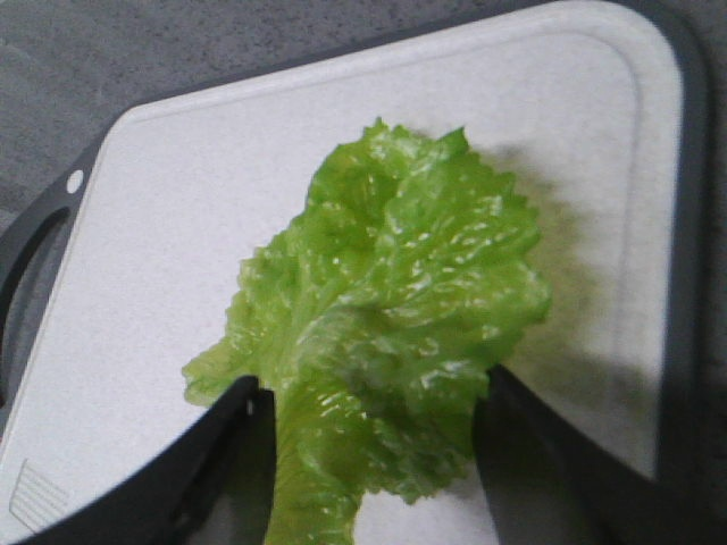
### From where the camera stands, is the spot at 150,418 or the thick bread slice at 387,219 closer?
thick bread slice not visible

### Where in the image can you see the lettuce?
386,307

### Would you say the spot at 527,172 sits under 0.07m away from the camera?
no

